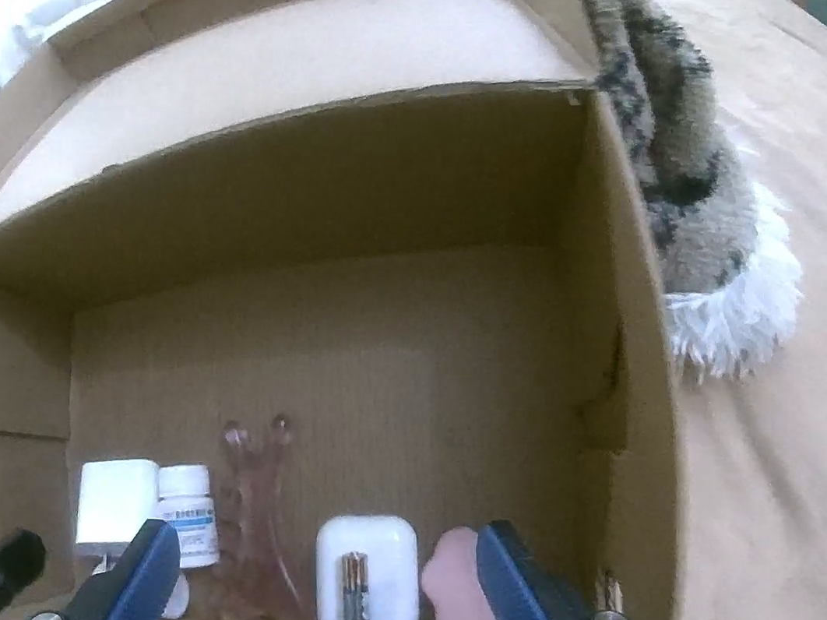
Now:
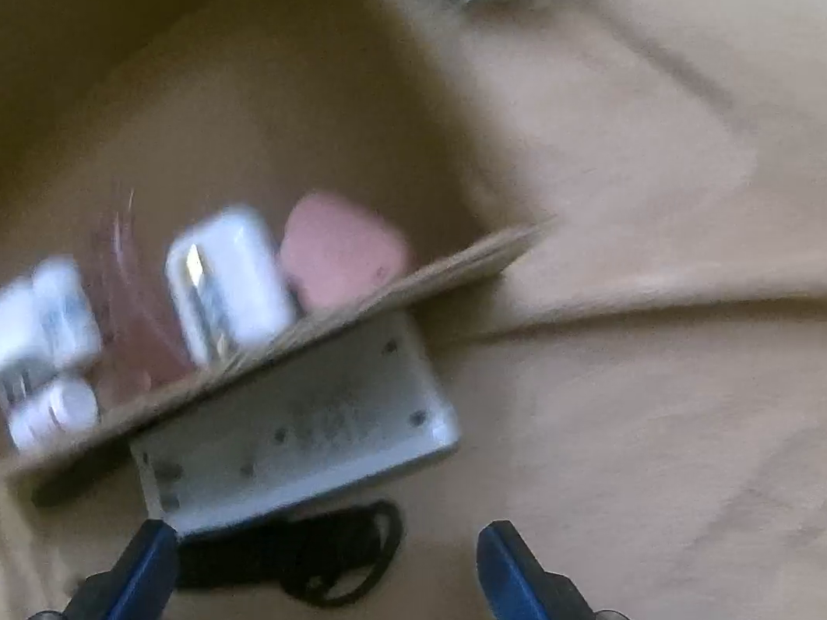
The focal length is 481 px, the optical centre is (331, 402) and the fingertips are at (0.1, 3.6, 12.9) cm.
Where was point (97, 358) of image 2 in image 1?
[209, 565]
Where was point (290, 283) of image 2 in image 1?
[427, 602]
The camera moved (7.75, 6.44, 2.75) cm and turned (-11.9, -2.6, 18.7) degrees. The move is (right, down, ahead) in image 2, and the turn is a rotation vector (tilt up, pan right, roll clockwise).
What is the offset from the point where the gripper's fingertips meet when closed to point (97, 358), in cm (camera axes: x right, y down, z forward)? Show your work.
Match in image 1: (209, 565)
Lens distortion: too large to triangulate
Depth ≈ 19.9 cm
Right of the camera ≈ -10.6 cm
Down from the camera ≈ -2.0 cm
From the fingertips = (right, down, depth) - fingertips = (-10.6, -2.0, 19.9) - (0.1, 3.6, 12.9) = (-10.7, -5.6, 7.0) cm
Between the fingers? no
